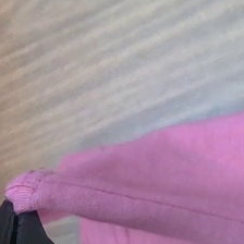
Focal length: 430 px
Prompt: How far away from the viewer does the pink cloth near column 230, row 185 sit? Answer in meters. Just the number.
Response: 0.192

Prompt: Pixel column 61, row 71 from the pink cloth near column 230, row 185, distance? Answer in meters. Just the number.
Response: 0.109

Prompt: Please determine whether pixel column 243, row 170 is closer to the camera than pixel column 64, row 15. Reply YES or NO.
Response: YES

